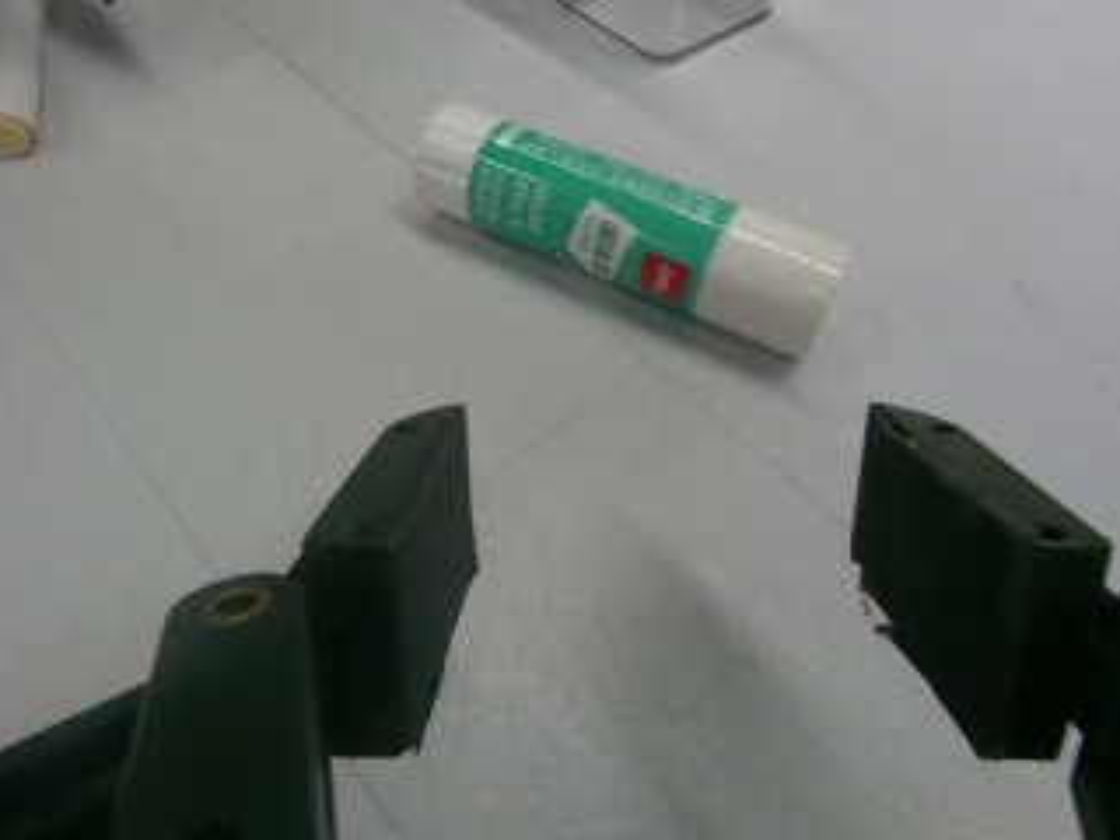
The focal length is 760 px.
> Relative to the glue stick near (708,253), is the white stick near (8,96) on the left or the right in the image?
A) right
B) left
B
> Does the width of the glue stick near (708,253) fall short of 4 cm?
A) Yes
B) No
A
> The white stick near (8,96) is the goal: which vertical direction on screen gets the glue stick near (708,253) there?
A) up
B) down
A
